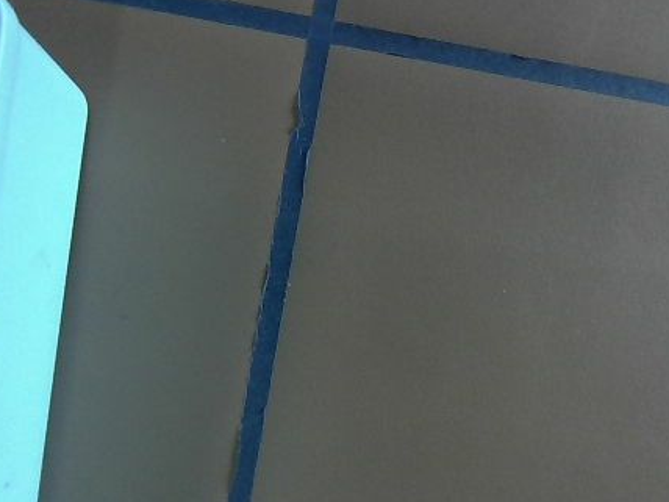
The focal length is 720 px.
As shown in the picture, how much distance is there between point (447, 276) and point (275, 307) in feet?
0.26

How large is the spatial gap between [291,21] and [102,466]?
0.21 m

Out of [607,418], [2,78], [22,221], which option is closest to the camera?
[2,78]

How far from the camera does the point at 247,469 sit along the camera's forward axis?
32.0cm

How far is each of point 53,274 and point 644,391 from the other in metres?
0.26

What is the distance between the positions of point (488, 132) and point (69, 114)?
0.577 feet

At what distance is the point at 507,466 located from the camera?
320 millimetres

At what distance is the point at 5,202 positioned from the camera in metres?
0.24

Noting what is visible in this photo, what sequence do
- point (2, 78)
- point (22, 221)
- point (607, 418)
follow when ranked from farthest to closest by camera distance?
point (607, 418) > point (22, 221) > point (2, 78)

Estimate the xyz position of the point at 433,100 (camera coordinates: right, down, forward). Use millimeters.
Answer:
(44, -67, 322)

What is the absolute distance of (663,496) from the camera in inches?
12.55

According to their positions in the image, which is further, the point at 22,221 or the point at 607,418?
the point at 607,418

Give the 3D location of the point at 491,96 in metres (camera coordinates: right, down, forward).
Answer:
(0.070, -0.069, 0.321)

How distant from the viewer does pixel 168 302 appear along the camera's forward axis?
1.055 ft

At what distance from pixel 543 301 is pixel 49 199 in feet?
0.69

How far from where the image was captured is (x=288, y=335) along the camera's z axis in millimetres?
321

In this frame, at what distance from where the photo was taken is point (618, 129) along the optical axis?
0.32 metres

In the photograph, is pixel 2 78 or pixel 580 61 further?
pixel 580 61

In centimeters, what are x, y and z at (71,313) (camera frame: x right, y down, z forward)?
(-11.4, 2.7, 32.2)

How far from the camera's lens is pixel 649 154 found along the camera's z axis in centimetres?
32.1

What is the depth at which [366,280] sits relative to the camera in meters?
0.32

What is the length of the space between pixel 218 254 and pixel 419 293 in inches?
3.57
